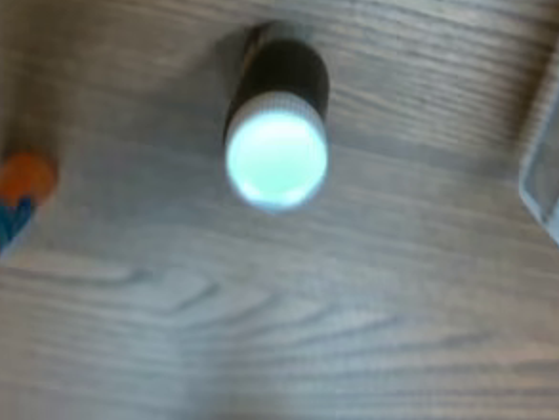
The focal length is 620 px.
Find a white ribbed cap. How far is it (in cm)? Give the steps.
Pixel: (277, 151)
Edge pixels: (276, 92), (276, 210)
Span in the image = 210 − 92 = 118 px
True span ≈ 3.4 cm
Distance from the camera = focal length × true span / span in the image = 620 × 3.4 / 118 = 17.9 cm
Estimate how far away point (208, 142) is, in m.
0.289
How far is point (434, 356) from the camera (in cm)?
32.3
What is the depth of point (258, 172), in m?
0.177
